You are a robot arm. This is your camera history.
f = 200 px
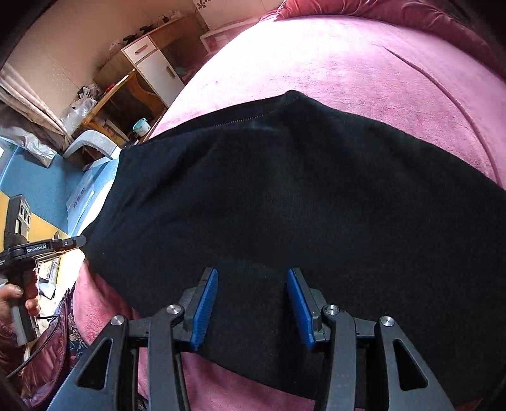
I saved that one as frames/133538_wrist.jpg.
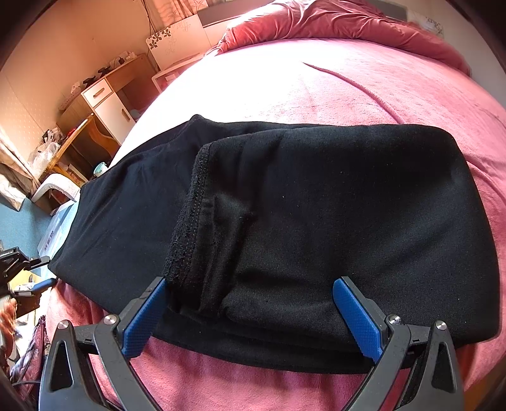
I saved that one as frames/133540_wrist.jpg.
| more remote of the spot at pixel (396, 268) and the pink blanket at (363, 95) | The pink blanket at (363, 95) |
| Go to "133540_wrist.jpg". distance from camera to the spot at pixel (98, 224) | 209 mm |
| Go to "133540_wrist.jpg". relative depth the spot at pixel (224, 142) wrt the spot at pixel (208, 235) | 26 mm |
